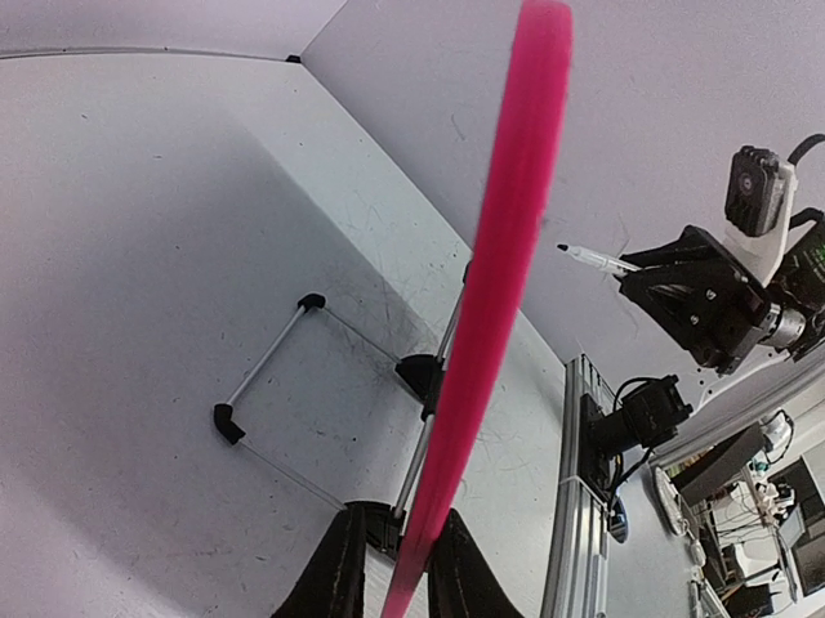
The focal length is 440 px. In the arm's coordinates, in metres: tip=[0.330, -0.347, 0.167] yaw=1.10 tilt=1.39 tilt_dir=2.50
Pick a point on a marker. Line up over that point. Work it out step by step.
Marker: at (602, 263)
Spot straight below the gripper: (189, 587)
Error right in the image ≈ 0.118 m
Error up in the image ≈ 0.165 m
Image right, in the arm's axes = (cos(yaw), sin(yaw)) = (cos(1.10), sin(1.10)) = (0.454, 0.891)
Image up, in the arm's axes = (-sin(yaw), cos(yaw)) = (-0.891, 0.454)
Move = error right × image right + error up × image up = 0.118 × (0.454, 0.891) + 0.165 × (-0.891, 0.454) = (-0.093, 0.180) m
Goal = tip + move = (0.330, -0.347) + (-0.093, 0.180) = (0.237, -0.167) m
Distance to move = √((-0.093)² + 0.180²) = 0.203 m
Lined up before moving (within 0.02 m)? 0.203 ≥ 0.02, so no
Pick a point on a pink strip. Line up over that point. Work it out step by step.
Pink strip: at (529, 134)
Spot straight below the gripper: (189, 587)
Error right in the image ≈ -0.044 m, ignoring height (the point only appears right of the landing spot because of the viewpoint)
Error up in the image ≈ 0.010 m
Image right, in the arm's axes = (cos(yaw), sin(yaw)) = (cos(1.10), sin(1.10)) = (0.454, 0.891)
Image up, in the arm's axes = (-sin(yaw), cos(yaw)) = (-0.891, 0.454)
Move = error right × image right + error up × image up = -0.044 × (0.454, 0.891) + 0.010 × (-0.891, 0.454) = (-0.029, -0.035) m
Goal = tip + move = (0.330, -0.347) + (-0.029, -0.035) = (0.301, -0.382) m
Distance to move = √((-0.029)² + (-0.035)²) = 0.045 m
Lined up before moving (within 0.02 m)? 0.045 ≥ 0.02, so no
